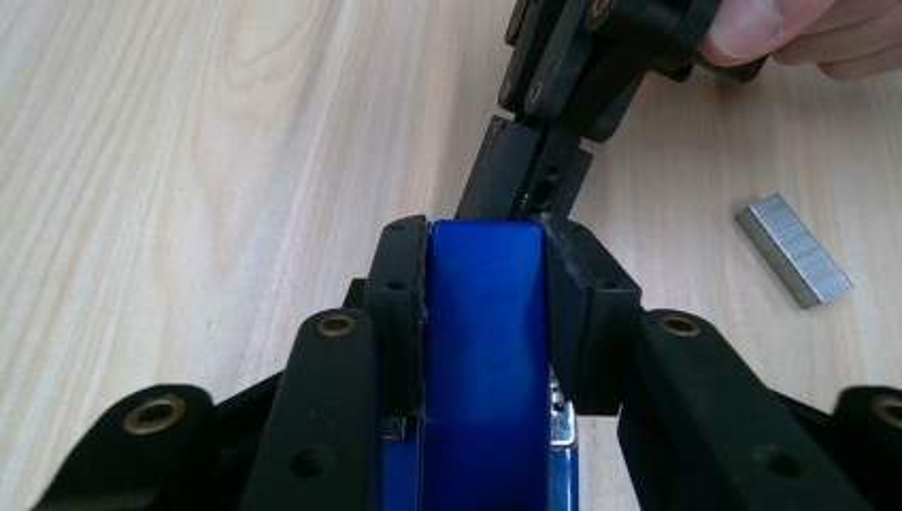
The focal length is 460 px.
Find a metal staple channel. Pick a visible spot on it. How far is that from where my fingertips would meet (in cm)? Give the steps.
Where the fingertips would meet: pixel (492, 263), depth ≈ 11.2 cm
Metal staple channel: pixel (813, 277), depth ≈ 14.0 cm
Ahead = object depth - fingertip depth = 14.0 - 11.2 = 2.8 cm
Right of the fingertips ≈ 10.1 cm
Down from the fingertips ≈ 0.5 cm
Straight-line distance = √(ahead² + right² + down²) = √(2.8² + 10.1² + 0.5²) = 10.5 cm
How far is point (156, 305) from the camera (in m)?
0.147
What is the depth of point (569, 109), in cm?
10.1
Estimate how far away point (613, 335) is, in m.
0.069
